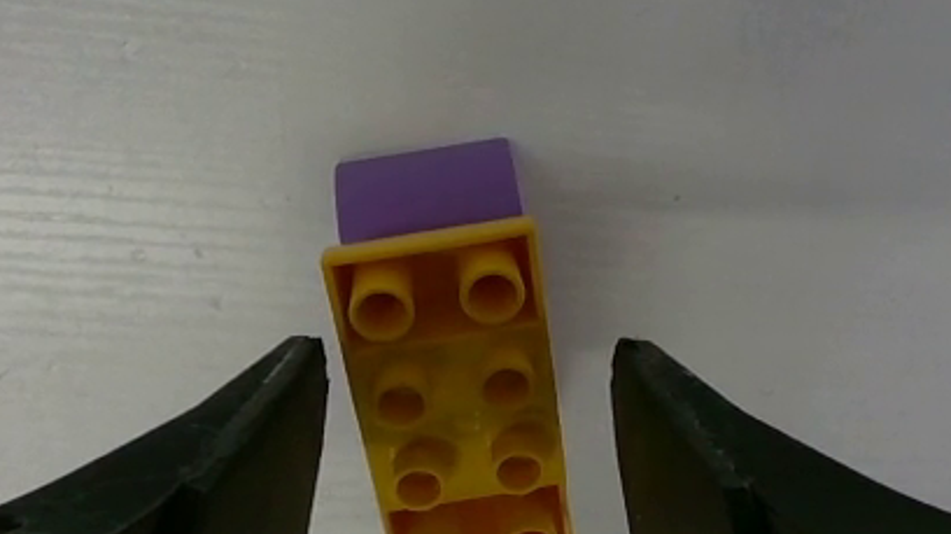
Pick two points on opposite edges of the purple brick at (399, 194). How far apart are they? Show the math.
Physical size ~ 3.0 cm
Opposite edges: (336, 204), (516, 177)
Size in the image = sqrt((516 - 336)**2 + (204 - 177)**2) = 182 px
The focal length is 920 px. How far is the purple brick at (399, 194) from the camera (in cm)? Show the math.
Depth = focal length * physical size / size in the image = 920 * 3.0 / 182 = 15.2 cm
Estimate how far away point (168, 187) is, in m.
0.165
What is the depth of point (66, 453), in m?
0.189
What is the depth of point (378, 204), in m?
0.152
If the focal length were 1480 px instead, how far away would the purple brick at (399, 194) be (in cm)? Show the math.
Depth = focal length * physical size / size in the image = 1480 * 3.0 / 182 = 24.4 cm
